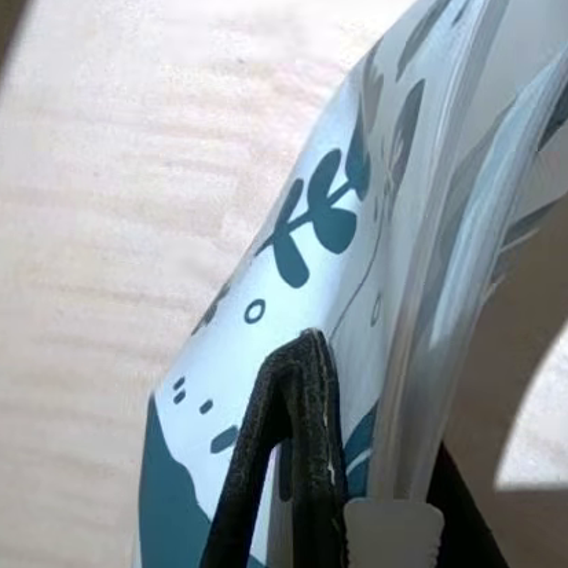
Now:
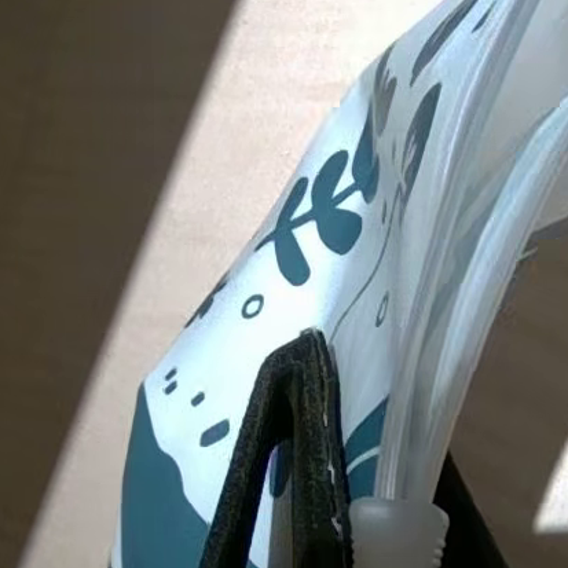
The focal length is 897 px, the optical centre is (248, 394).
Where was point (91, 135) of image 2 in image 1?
out of view
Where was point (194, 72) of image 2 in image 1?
out of view
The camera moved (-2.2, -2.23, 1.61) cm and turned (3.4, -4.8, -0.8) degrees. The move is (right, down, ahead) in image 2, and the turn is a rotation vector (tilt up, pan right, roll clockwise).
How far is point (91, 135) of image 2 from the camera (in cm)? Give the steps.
In image 1: out of view, so can't triangulate
Depth: about 25.7 cm
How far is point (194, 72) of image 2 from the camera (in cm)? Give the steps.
In image 1: out of view, so can't triangulate
Depth: about 24.9 cm
